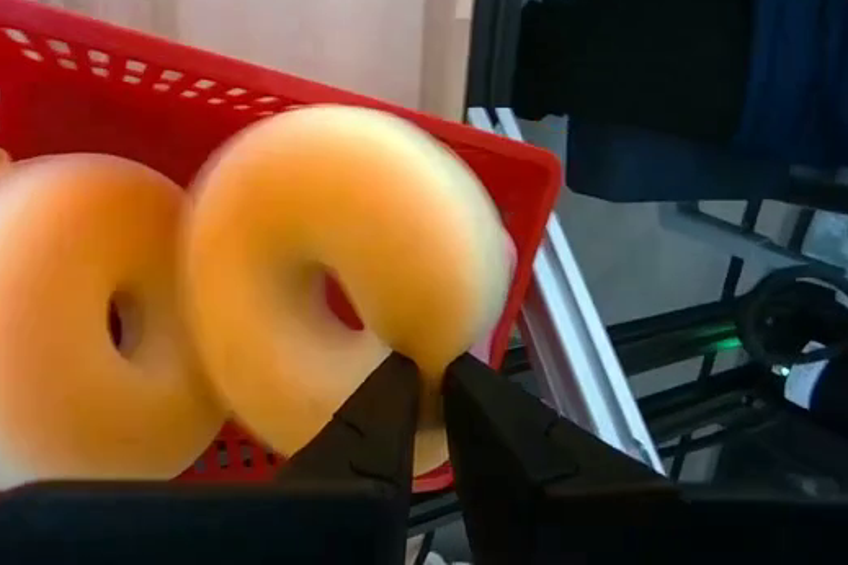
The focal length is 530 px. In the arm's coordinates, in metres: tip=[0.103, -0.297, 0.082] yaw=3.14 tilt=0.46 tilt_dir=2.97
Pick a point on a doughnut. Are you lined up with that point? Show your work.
Doughnut: pixel (347, 280)
Going straight down, the gripper lands at: (366, 304)
Error right in the picture ≈ -0.014 m
Error up in the picture ≈ 0.019 m
Picture right, in the arm's axes = (cos(yaw), sin(yaw)) = (cos(3.14), sin(3.14)) = (-1.000, 0.002)
Picture up, in the arm's axes = (-sin(yaw), cos(yaw)) = (-0.002, -1.000)
Move = error right × picture right + error up × picture up = -0.014 × (-1.000, 0.002) + 0.019 × (-0.002, -1.000) = (0.014, -0.019) m
Target = tip + move = (0.103, -0.297) + (0.014, -0.019) = (0.117, -0.316) m
Distance to move = √(0.014² + (-0.019)²) = 0.024 m
Lined up (within 0.02 m)? 0.024 ≥ 0.02, so no
